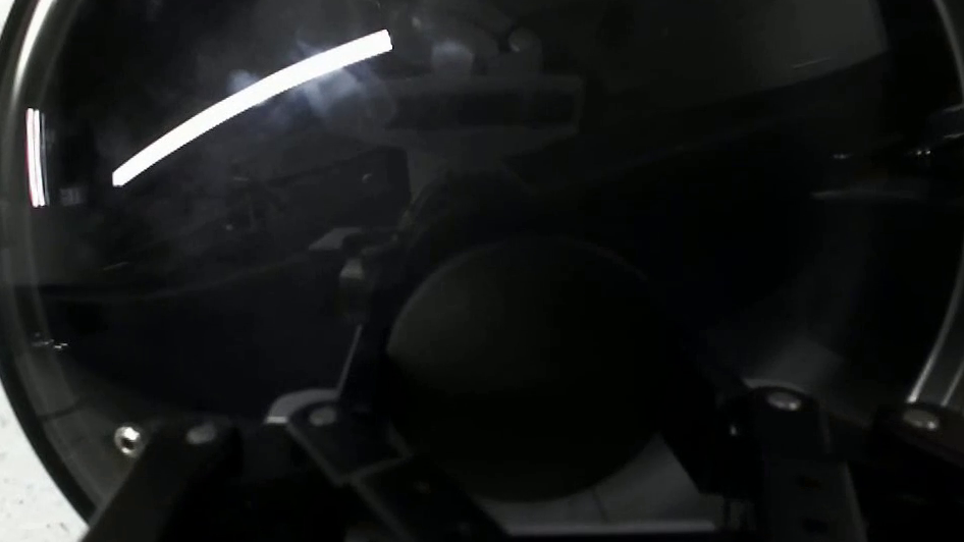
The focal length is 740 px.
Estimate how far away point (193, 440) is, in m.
0.114
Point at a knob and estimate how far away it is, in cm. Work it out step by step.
Pixel: (525, 372)
Edge pixels: (510, 242), (542, 497)
Size in the image = √((542 − 510)² + (497 − 242)²) = 257 px
Real size ≈ 5.1 cm
Distance from the camera = focal length × real size ÷ size in the image = 740 × 5.1 ÷ 257 = 14.7 cm
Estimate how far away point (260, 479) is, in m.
0.113
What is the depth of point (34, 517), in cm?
30.1
